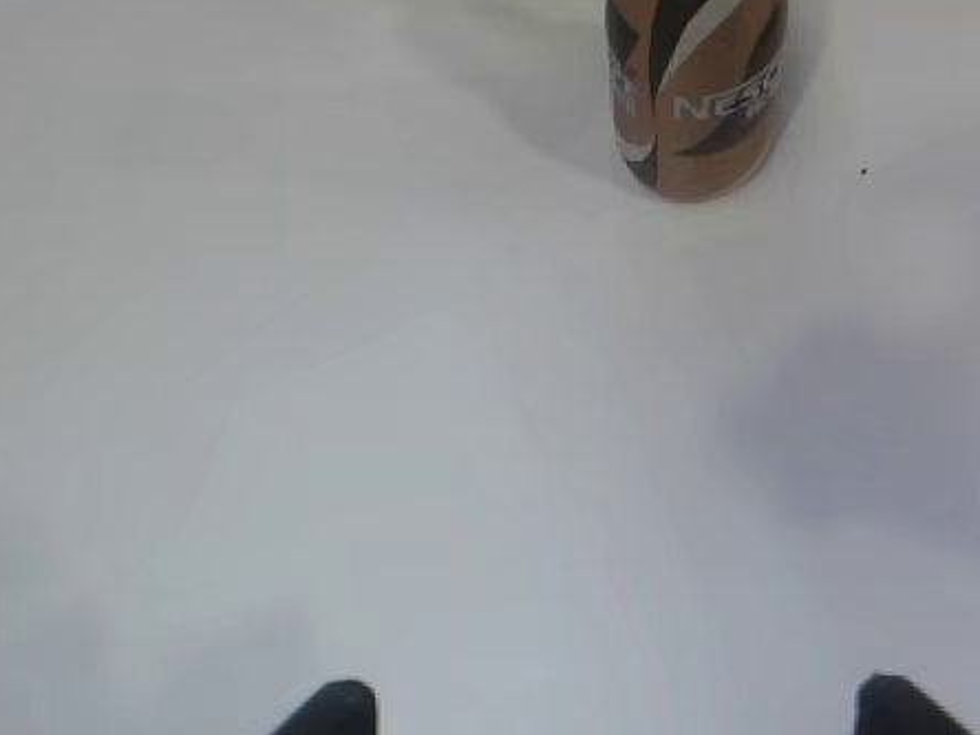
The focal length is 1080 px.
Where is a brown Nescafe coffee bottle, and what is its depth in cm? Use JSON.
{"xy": [696, 40], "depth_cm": 30.9}
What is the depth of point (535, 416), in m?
0.385
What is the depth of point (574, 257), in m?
0.399
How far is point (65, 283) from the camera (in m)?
0.411
